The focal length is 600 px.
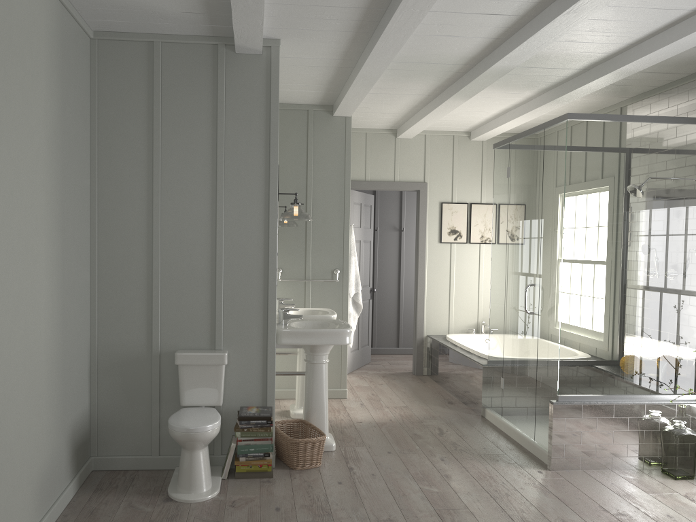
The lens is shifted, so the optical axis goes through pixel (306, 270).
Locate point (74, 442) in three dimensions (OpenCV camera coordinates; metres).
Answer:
(-1.35, 1.00, 3.51)

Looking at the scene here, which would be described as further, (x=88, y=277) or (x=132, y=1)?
(x=88, y=277)

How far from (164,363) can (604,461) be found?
9.79 feet

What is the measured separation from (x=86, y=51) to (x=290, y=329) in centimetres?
217

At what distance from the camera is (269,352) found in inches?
154

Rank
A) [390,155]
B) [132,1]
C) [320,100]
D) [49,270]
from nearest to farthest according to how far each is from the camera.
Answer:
[49,270] → [132,1] → [320,100] → [390,155]

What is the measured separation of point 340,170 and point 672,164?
8.91 ft

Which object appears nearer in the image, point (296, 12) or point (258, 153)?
point (296, 12)

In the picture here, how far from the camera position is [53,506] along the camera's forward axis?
3.12 metres

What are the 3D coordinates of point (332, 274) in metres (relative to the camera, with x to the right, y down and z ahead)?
(0.25, 0.04, 5.72)

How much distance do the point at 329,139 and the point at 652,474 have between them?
371 centimetres

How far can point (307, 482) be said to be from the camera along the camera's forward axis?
3.73m

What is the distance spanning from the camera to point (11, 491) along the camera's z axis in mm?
2610

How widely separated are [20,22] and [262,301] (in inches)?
80.9

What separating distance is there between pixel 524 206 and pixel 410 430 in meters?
1.96

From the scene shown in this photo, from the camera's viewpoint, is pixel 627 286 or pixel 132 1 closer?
pixel 132 1

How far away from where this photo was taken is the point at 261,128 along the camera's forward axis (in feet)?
12.7

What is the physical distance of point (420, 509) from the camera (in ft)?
11.1

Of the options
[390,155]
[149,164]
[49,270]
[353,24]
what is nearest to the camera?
[49,270]

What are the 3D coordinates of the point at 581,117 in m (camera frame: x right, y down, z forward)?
(1.80, -1.00, 3.92)

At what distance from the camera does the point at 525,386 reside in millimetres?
4484

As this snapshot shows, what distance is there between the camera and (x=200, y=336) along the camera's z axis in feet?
12.7

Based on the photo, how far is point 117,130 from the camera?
12.4ft
